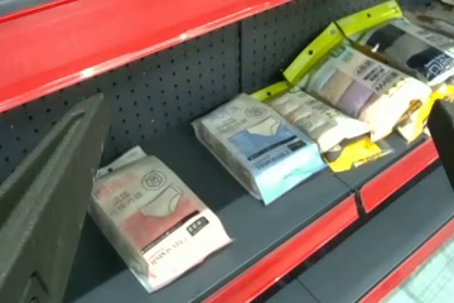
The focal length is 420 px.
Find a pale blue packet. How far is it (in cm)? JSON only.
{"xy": [260, 149], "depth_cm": 65.2}
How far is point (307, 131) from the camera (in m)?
0.687
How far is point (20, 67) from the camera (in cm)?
21.6
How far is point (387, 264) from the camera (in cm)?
98.9
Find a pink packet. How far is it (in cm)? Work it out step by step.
Location: (153, 227)
Edges: (111, 243), (189, 190)
Apparent span = sqrt((189 - 111)^2 + (243 - 190)^2) = 94 px
Actual span ≈ 13.0 cm
Depth = focal length * actual span / apparent span = 420 * 13.0 / 94 = 58.1 cm
